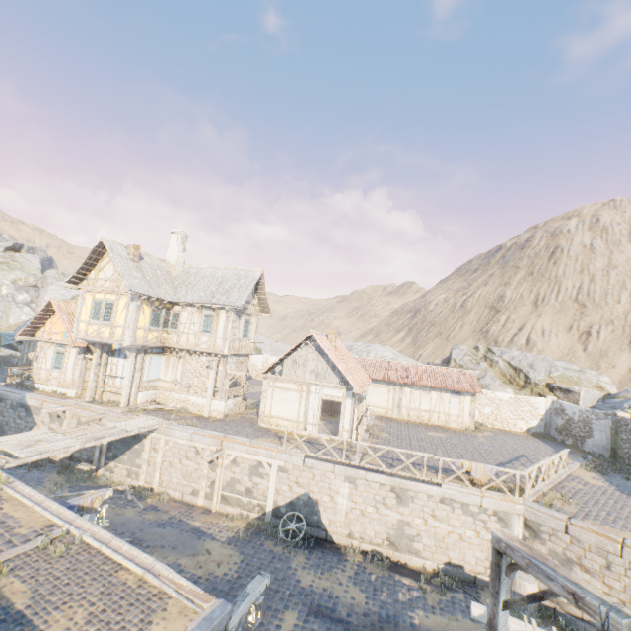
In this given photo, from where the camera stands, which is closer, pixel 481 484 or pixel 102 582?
pixel 102 582

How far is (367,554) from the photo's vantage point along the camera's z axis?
43.1ft

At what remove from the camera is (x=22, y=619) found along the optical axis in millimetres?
5539

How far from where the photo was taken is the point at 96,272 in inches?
752

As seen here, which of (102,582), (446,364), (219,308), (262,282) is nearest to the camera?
(102,582)

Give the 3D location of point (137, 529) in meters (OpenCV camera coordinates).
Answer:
(-7.50, 9.03, 13.29)

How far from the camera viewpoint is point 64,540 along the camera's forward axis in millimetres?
7582

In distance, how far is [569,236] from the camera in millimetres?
70625

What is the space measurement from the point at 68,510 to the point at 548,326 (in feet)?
204

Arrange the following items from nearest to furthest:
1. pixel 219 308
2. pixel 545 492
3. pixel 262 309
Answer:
1. pixel 545 492
2. pixel 219 308
3. pixel 262 309

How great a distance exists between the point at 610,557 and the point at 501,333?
49.8m

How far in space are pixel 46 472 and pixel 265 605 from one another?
14597mm

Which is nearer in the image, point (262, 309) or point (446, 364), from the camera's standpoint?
point (262, 309)

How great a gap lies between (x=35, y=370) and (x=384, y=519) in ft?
80.7

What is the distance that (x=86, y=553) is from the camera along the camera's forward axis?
286 inches

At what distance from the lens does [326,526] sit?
1416cm

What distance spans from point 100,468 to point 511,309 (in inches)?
2582

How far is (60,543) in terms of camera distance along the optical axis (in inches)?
281

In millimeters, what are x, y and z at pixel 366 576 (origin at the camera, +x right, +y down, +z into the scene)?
(1954, 10035, 12141)

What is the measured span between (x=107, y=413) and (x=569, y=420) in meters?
31.7

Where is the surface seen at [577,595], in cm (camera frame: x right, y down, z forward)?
(290, 309, 349)

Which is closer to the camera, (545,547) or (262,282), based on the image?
(545,547)

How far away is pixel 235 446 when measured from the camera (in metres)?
15.6
